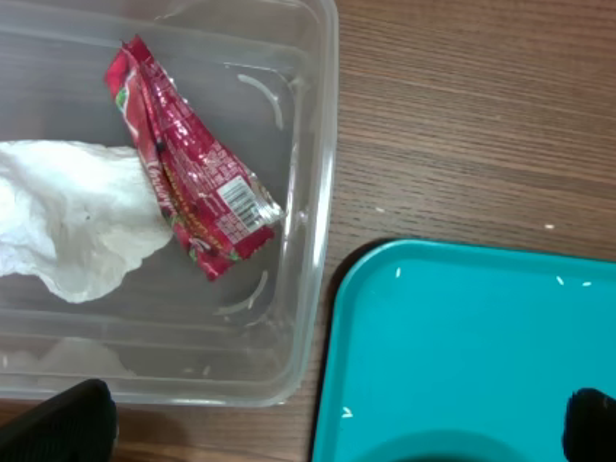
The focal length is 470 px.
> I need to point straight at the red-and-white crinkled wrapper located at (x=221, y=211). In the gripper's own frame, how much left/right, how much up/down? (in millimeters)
left 71 and down 36
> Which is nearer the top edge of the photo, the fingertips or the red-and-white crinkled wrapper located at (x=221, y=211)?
the red-and-white crinkled wrapper located at (x=221, y=211)
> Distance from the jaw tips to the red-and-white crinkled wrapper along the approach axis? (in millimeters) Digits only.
187
